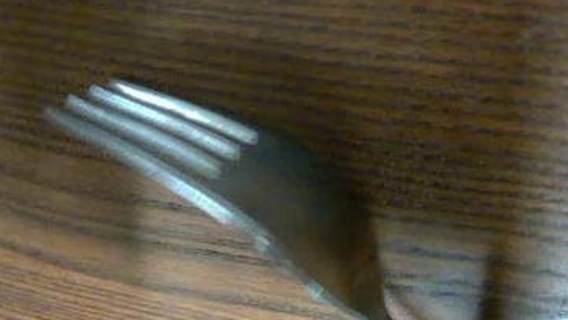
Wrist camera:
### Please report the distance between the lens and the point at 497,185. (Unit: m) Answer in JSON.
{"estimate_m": 0.093}

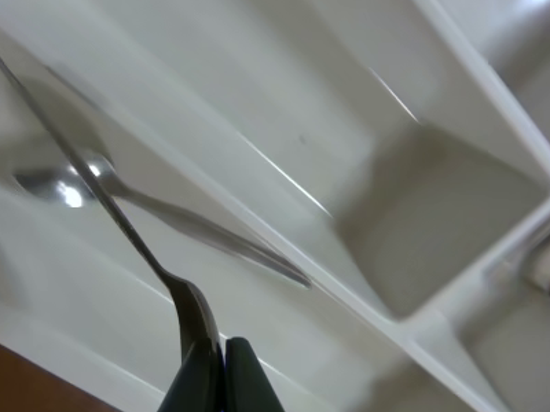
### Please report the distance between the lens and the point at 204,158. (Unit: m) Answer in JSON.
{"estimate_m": 0.184}

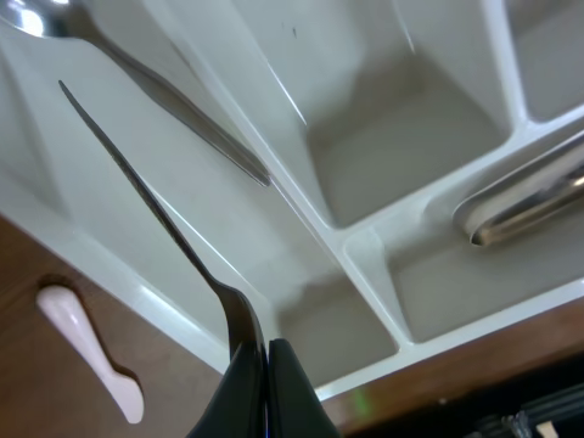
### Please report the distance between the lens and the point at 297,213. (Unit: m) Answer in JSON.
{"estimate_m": 0.217}

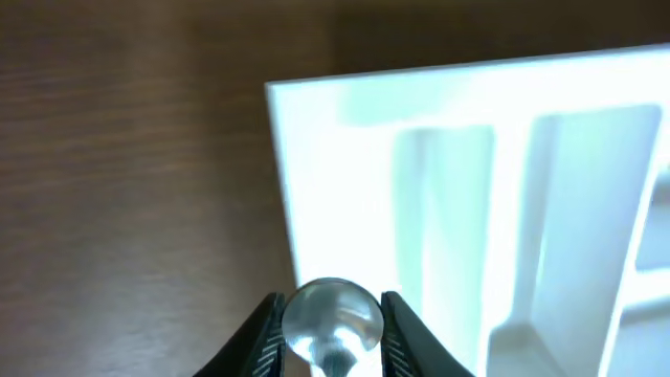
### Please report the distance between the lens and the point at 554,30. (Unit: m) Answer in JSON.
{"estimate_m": 0.182}

